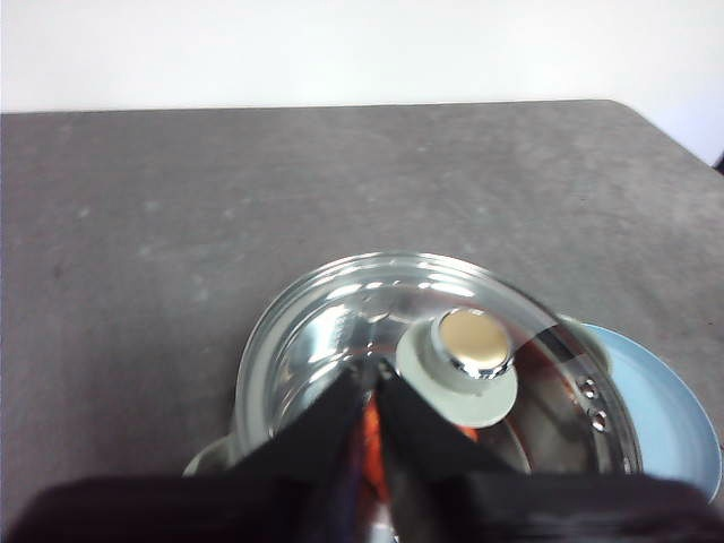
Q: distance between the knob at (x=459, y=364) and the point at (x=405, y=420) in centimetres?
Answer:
~16.4 centimetres
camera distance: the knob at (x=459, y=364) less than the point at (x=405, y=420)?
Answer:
No.
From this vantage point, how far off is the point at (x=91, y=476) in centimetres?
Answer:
It's 36.0 centimetres away.
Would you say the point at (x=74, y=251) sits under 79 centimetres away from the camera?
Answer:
Yes.
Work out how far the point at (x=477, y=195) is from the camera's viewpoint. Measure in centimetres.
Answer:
About 70.7 centimetres from the camera.
